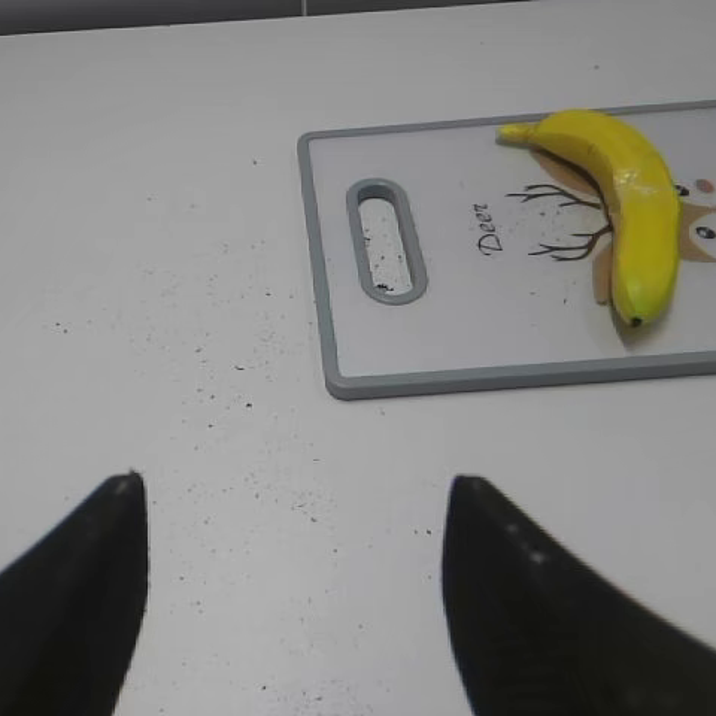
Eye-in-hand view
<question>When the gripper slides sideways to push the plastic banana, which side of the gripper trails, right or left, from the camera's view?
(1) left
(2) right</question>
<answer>(1) left</answer>
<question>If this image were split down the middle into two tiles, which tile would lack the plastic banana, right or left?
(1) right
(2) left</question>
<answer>(2) left</answer>
